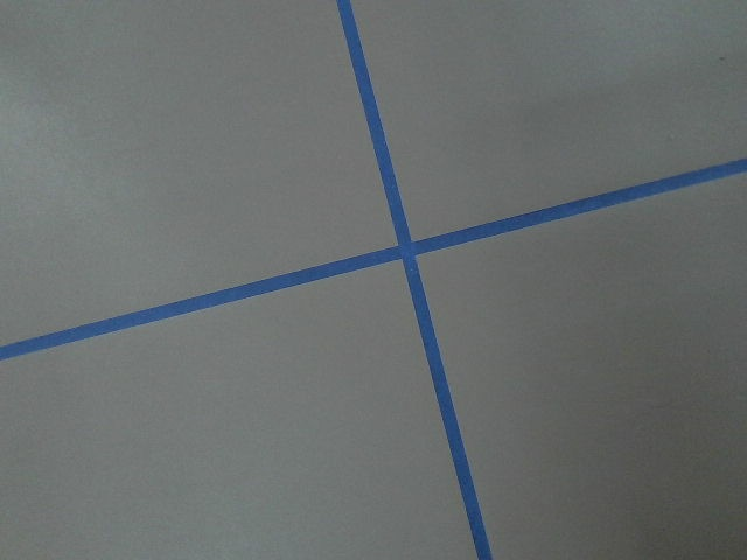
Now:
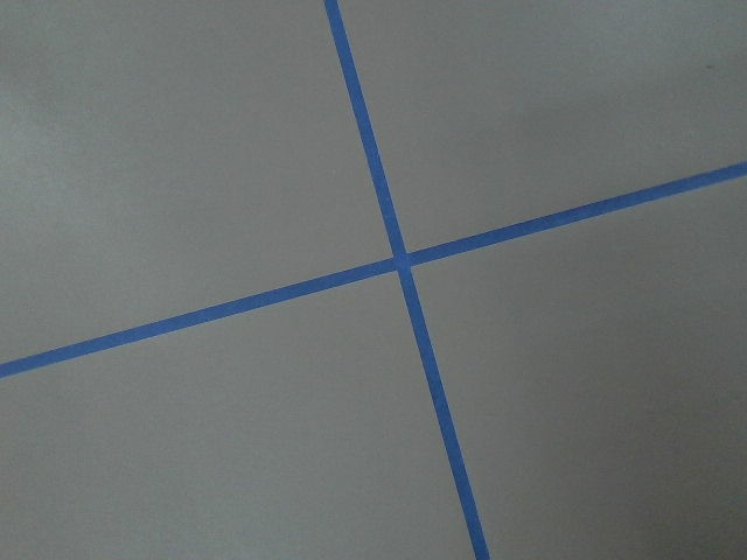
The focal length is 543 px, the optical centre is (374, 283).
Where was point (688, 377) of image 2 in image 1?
[692, 371]
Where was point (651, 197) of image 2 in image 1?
[660, 190]
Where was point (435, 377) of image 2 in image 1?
[439, 367]
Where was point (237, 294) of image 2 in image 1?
[239, 280]
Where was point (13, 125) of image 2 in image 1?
[13, 104]
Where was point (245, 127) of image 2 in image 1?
[250, 111]
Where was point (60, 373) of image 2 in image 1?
[58, 357]
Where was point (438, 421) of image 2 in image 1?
[440, 412]
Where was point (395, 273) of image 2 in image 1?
[399, 262]
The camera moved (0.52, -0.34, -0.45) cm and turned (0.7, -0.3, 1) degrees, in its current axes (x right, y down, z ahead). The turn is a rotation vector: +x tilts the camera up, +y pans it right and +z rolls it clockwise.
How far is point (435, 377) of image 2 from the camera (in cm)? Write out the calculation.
In image 1: (439, 367)
Lens distortion: small
Without the rotation = (439, 367) rotated by (-0.7, 0.3, -1) degrees = (444, 373)
Disparity in x = 444 - 435 = 9 px, too small to triangulate
Estimated depth: about 40.1 cm
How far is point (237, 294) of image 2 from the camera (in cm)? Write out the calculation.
In image 1: (239, 280)
Lens distortion: small
Without the rotation = (239, 280) rotated by (-0.7, 0.3, -1) degrees = (242, 289)
Disparity in x = 242 - 237 = 5 px, too small to triangulate
Estimated depth: about 40.9 cm
